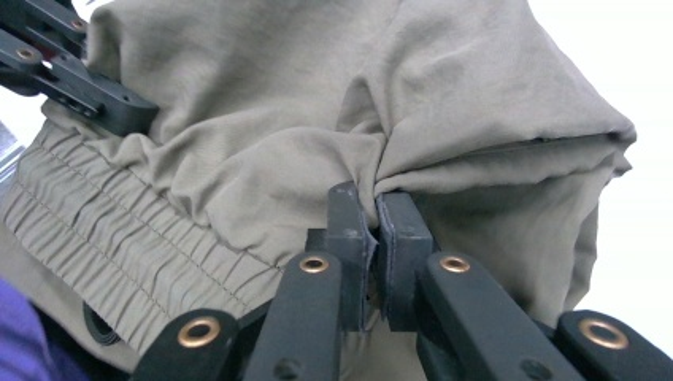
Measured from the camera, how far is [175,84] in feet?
0.539

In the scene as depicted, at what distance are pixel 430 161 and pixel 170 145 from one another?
0.120m

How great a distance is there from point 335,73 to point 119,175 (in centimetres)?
11.4

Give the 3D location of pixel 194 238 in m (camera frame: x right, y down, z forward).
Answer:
(-0.058, 0.020, 0.143)

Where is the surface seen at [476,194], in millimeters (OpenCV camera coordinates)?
(40, 1, 96)

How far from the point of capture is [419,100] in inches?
3.81

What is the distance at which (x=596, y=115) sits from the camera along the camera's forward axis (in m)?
0.085

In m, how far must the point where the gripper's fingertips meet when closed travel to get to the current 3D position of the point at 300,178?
0.026

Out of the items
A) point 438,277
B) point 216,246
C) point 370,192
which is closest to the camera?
point 438,277

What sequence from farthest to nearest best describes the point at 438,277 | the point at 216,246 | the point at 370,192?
1. the point at 216,246
2. the point at 370,192
3. the point at 438,277

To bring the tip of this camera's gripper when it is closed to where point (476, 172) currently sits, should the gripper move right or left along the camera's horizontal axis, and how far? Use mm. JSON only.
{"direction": "right", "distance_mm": 28}

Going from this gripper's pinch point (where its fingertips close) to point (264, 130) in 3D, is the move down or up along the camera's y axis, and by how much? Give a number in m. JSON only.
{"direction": "up", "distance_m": 0.034}

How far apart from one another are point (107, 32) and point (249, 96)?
7.6 cm

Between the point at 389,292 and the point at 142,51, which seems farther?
the point at 142,51

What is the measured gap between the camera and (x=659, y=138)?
190mm

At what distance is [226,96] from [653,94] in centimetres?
24.1

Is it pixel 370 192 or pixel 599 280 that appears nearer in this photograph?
pixel 370 192

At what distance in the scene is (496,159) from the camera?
0.296 feet

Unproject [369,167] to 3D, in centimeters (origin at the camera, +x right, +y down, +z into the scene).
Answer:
(1.0, -0.7, 10.2)

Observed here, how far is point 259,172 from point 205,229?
37 millimetres

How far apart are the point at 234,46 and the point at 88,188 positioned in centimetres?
9.7

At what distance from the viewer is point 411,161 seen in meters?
0.093

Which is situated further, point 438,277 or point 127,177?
point 127,177

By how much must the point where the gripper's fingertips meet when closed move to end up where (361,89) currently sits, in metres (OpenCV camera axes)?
(0.000, -0.042, 0.001)

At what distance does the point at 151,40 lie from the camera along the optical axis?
15.7 cm

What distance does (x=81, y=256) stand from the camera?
14.4cm

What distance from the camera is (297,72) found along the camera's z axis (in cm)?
14.6
